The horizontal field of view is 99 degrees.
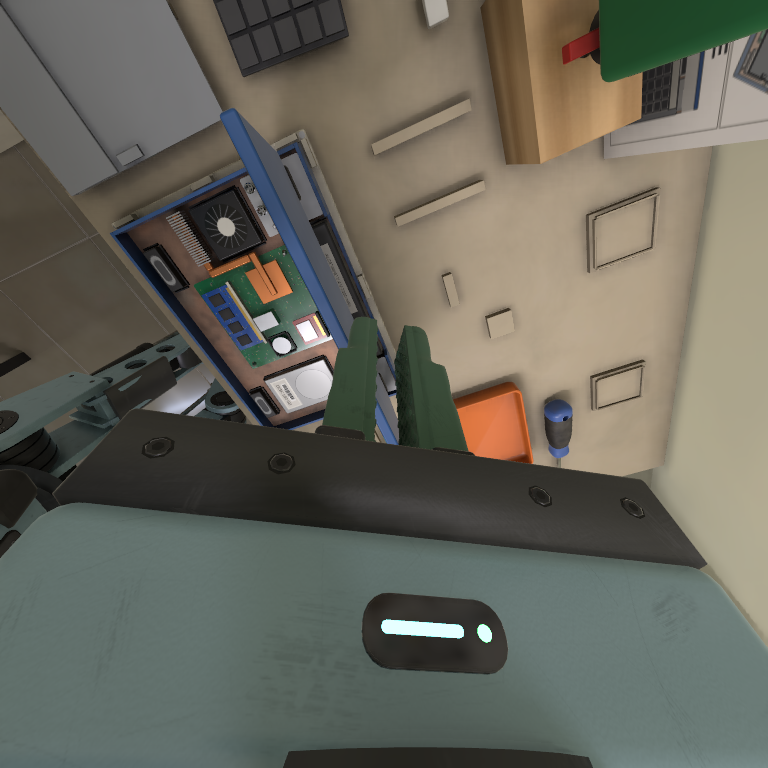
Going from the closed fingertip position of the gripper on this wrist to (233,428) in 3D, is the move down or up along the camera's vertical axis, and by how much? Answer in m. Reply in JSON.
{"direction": "down", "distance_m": 0.028}

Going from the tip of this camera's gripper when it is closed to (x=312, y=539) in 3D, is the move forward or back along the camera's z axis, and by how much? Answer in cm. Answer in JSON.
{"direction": "back", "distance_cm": 10.3}

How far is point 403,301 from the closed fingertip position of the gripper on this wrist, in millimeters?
226

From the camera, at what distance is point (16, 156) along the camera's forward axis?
922 millimetres

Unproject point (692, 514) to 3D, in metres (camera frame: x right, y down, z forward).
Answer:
(0.488, 0.206, 0.519)

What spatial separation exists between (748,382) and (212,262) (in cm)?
56.9

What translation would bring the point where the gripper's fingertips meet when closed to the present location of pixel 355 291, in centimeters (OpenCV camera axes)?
(-3.0, -7.2, 17.6)

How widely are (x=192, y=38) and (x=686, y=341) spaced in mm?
586

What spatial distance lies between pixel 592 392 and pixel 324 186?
0.412m

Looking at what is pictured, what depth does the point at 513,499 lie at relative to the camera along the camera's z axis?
0.063 meters

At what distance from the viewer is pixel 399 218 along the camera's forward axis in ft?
1.005

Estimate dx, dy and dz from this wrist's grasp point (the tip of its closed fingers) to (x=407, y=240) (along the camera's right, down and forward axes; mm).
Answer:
(23, -124, 179)

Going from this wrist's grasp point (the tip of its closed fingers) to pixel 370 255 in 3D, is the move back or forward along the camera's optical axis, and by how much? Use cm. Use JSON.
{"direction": "forward", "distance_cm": 18.5}

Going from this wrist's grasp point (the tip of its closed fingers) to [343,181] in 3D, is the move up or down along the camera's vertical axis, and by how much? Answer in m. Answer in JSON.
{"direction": "up", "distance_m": 0.165}

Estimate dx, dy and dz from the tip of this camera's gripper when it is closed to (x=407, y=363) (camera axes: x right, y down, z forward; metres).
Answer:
(0.008, 0.012, -0.028)

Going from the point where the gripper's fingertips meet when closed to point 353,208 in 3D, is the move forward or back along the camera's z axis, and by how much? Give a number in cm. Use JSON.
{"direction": "forward", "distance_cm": 16.1}

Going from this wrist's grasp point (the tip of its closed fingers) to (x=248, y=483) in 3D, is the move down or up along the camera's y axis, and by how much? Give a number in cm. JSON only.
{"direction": "down", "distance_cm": 3.6}

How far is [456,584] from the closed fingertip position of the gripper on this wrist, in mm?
115

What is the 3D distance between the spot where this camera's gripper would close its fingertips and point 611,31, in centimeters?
18.7

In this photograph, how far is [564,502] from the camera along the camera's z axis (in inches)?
2.57
